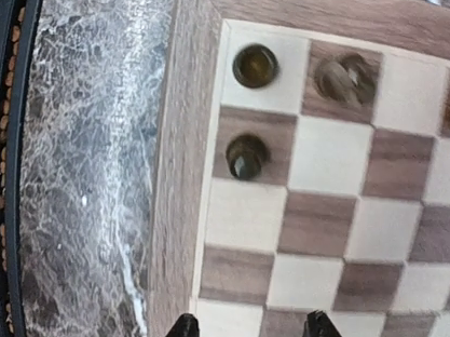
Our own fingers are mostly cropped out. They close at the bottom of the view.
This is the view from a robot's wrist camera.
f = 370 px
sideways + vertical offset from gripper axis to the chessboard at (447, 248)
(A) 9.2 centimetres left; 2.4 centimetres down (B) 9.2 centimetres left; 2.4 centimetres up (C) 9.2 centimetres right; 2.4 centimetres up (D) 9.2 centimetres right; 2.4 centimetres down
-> D
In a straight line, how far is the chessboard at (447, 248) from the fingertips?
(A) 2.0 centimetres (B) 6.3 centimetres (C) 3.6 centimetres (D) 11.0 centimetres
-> D
